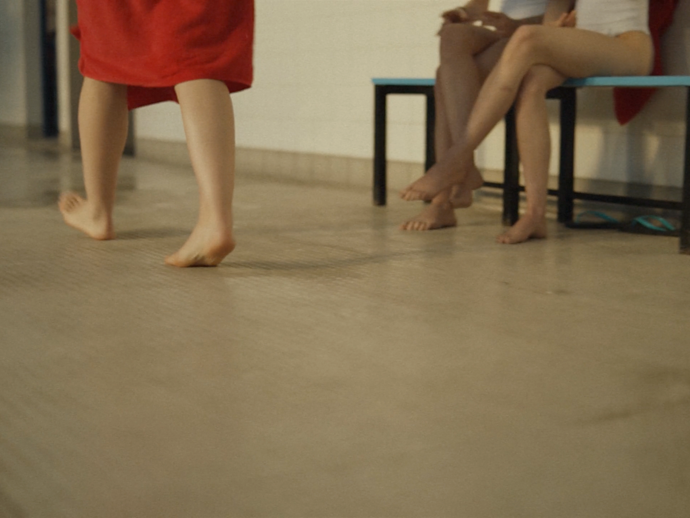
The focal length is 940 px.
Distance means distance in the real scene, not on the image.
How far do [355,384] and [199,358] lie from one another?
0.88ft

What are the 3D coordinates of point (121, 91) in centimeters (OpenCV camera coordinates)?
(-57, -43, 243)

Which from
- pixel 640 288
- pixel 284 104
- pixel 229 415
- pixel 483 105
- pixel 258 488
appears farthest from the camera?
pixel 284 104

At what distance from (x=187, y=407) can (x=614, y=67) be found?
1.97 metres

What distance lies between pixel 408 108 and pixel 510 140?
43.0 inches

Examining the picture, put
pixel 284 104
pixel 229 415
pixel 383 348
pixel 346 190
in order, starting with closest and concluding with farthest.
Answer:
pixel 229 415 < pixel 383 348 < pixel 346 190 < pixel 284 104

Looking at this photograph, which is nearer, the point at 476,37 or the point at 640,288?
the point at 640,288

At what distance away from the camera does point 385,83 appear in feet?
11.3

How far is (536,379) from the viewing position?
53.4 inches

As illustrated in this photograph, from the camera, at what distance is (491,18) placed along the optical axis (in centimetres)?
293

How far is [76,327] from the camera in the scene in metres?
1.64

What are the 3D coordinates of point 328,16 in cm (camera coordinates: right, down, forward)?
(-8, -119, 463)

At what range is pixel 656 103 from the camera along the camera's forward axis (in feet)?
10.2

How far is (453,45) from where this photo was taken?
2881mm

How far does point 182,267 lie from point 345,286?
0.43 m

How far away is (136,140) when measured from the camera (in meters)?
6.38

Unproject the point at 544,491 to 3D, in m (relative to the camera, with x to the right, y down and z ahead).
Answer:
(0.21, 0.24, 0.98)

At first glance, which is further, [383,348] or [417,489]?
[383,348]

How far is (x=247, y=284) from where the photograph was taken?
202 centimetres

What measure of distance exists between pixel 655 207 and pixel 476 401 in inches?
68.0

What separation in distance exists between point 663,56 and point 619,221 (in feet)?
1.84

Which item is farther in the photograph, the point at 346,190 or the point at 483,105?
the point at 346,190

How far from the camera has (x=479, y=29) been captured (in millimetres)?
2957
